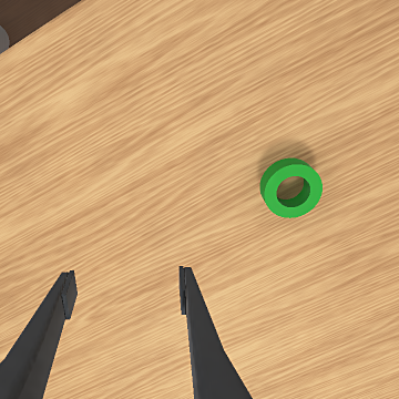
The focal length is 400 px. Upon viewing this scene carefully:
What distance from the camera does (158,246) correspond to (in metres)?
0.413

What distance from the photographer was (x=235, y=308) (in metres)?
0.454

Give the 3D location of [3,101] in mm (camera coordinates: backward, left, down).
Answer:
(-339, 174, -87)

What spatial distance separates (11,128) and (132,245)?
0.163m

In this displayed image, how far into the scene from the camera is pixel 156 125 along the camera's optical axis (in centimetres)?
36.1

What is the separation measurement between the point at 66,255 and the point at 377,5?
1.205ft

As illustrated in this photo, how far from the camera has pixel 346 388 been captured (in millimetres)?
520

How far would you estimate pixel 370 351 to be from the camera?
497mm

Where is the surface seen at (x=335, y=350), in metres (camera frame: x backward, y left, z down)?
(-0.492, -0.163, 0.183)

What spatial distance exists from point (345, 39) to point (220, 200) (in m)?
0.179

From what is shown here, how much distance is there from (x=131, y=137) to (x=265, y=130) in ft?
0.408

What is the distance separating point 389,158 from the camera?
39.5 cm

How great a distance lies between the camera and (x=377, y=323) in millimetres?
480

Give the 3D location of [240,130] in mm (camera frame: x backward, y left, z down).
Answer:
(-370, -37, -64)

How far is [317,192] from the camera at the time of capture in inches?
15.03

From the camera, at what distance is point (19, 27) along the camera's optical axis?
106.5cm
